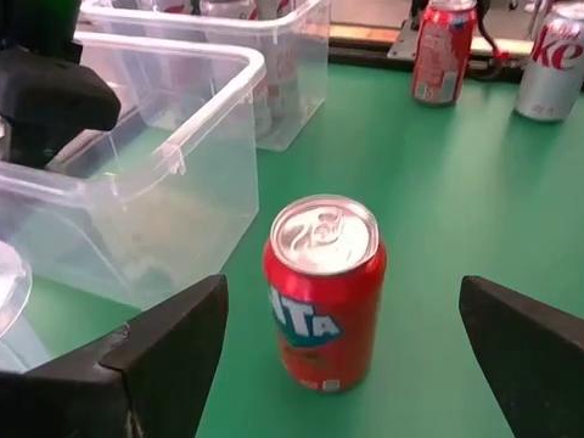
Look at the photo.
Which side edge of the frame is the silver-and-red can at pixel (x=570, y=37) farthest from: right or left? left
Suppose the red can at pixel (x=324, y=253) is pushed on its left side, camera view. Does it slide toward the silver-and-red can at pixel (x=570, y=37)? yes
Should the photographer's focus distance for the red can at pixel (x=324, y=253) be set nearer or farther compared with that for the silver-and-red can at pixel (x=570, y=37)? nearer
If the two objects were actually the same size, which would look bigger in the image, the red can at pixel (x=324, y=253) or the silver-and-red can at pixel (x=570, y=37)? the red can
